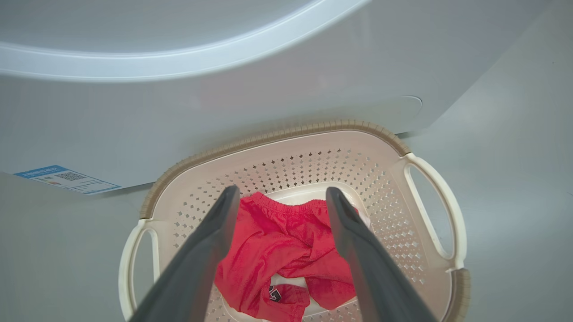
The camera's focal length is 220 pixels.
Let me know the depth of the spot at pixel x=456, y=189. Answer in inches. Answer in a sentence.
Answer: The distance from the camera to the spot at pixel x=456, y=189 is 15.7 inches.
